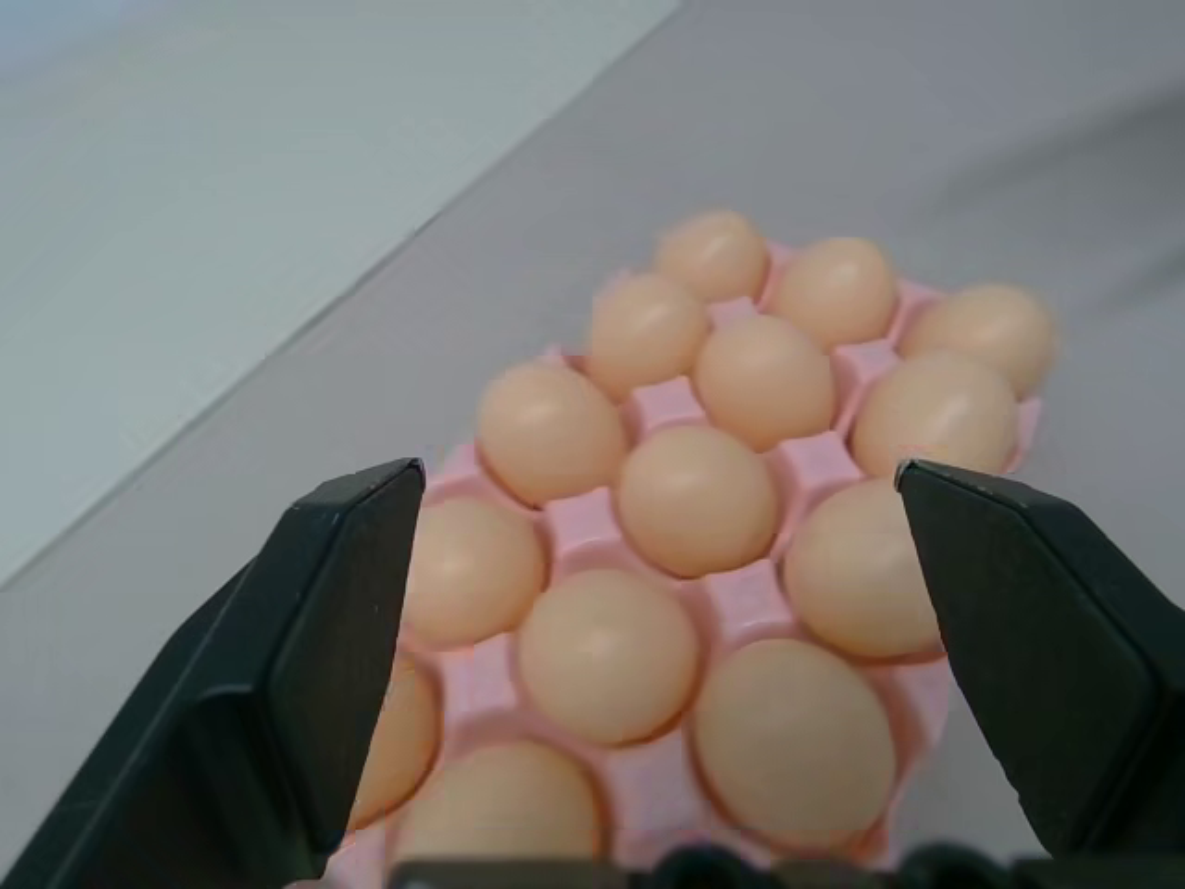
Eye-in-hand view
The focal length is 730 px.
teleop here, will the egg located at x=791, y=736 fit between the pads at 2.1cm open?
No.
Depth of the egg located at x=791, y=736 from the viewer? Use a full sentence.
The distance from the camera to the egg located at x=791, y=736 is 13.7cm.
